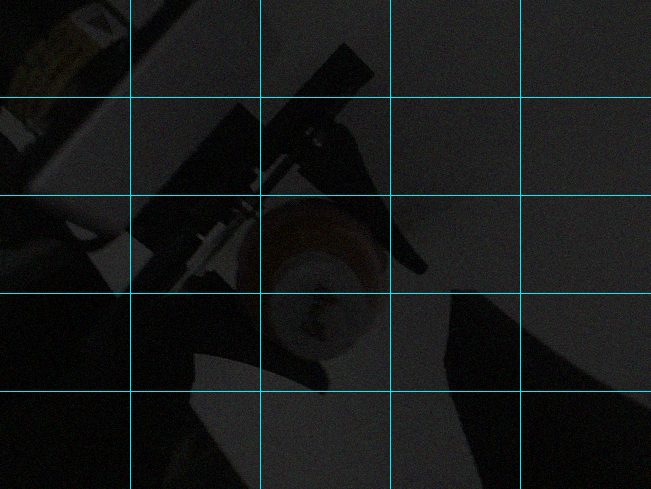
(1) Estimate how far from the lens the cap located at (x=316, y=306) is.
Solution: 14.4 cm
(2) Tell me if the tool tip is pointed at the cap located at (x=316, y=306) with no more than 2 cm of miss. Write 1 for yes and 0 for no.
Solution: 1
